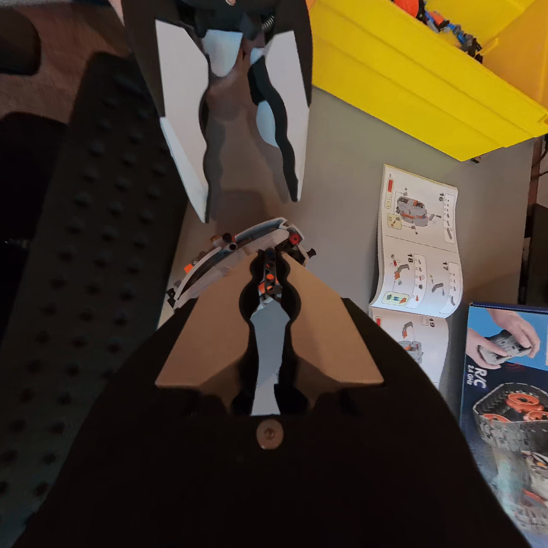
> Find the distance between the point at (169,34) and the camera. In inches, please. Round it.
5 in.
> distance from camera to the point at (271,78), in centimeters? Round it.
15 cm.
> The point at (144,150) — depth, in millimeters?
197 mm.
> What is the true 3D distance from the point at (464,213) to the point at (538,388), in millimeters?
227 mm.
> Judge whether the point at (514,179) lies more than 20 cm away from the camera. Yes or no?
Yes.
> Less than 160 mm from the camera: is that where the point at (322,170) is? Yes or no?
No.
